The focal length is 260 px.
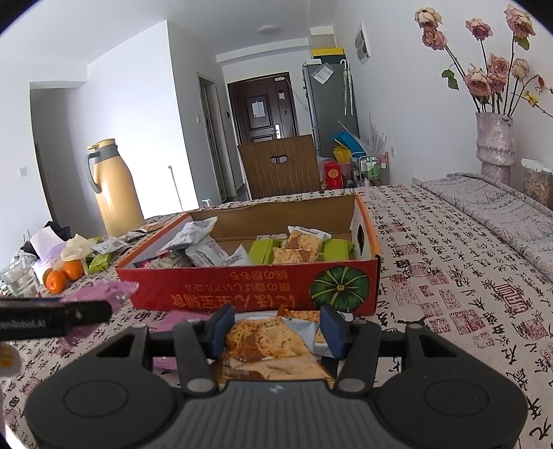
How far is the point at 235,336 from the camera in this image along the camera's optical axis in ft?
0.36

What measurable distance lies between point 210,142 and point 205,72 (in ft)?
3.98

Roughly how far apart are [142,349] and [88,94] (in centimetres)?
390.8

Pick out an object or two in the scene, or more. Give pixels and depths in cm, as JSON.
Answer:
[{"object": "crinkly cracker packet", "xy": [266, 340], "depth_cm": 10.8}]

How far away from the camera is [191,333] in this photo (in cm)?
8.3

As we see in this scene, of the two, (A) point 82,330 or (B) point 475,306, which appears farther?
(B) point 475,306

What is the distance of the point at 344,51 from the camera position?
239.7 centimetres

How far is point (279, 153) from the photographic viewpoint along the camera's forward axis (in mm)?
1253

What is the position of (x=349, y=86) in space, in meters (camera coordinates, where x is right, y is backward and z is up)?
(0.861, -2.523, 1.947)

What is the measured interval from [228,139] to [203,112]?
3.292ft

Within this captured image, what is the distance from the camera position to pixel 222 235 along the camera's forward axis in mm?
503

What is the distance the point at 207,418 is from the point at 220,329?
60mm

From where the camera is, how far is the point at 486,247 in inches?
12.37

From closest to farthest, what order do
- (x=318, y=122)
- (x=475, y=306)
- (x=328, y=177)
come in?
(x=475, y=306), (x=328, y=177), (x=318, y=122)

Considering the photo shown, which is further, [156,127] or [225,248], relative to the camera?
[156,127]

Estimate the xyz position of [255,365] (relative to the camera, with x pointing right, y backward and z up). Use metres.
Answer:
(-0.009, -0.097, -0.047)

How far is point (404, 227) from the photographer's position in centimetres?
43.5

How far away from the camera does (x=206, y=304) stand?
286mm
